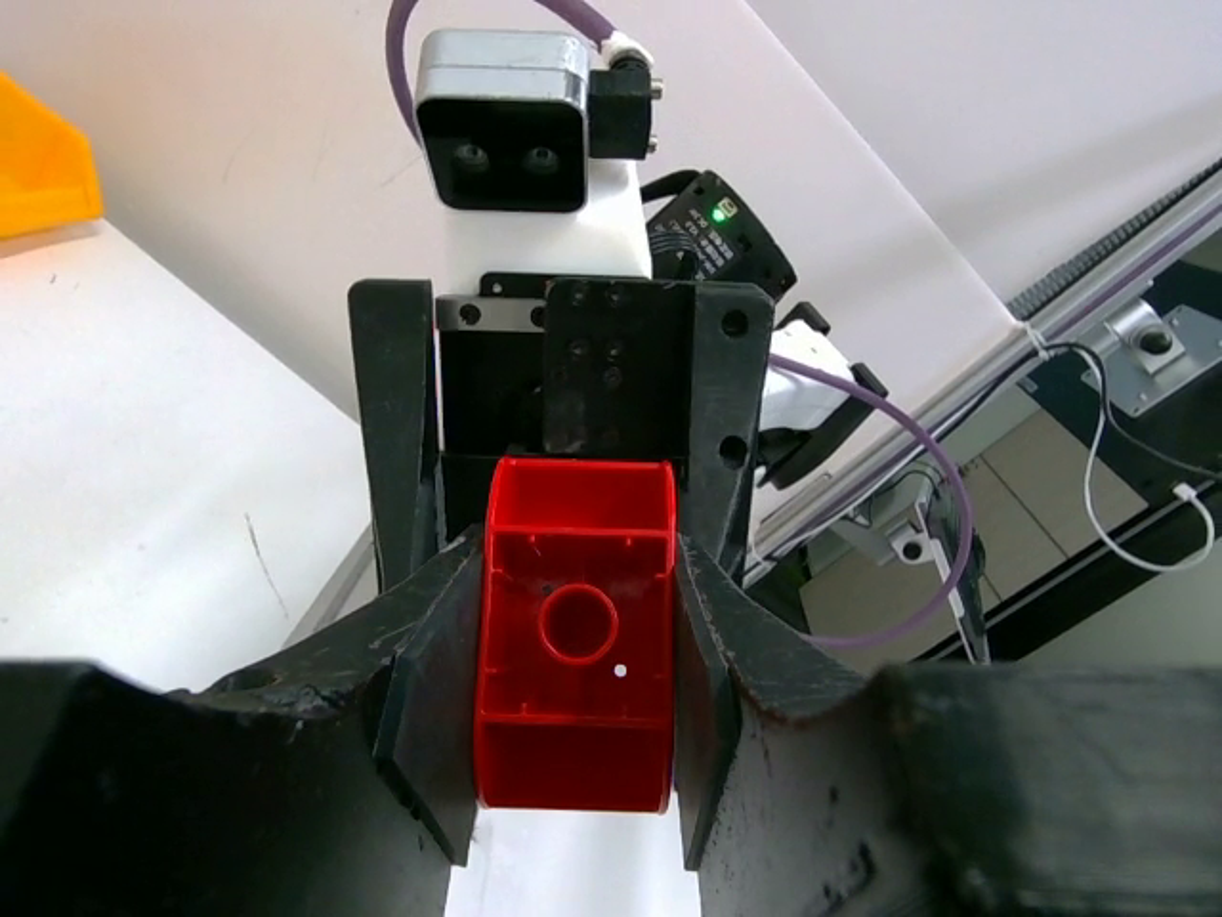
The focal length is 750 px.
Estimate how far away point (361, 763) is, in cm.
6.8
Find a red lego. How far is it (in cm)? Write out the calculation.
Position in the image: (573, 717)
Edge pixels: (572, 808), (580, 460)
Apparent size = sqrt((580 - 572)^2 + (808 - 460)^2) = 348 px
True size ≈ 5.7 cm
Distance from the camera = focal length * true size / apparent size = 750 * 5.7 / 348 = 12.3 cm
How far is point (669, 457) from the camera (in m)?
0.20
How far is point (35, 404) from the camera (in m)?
0.53
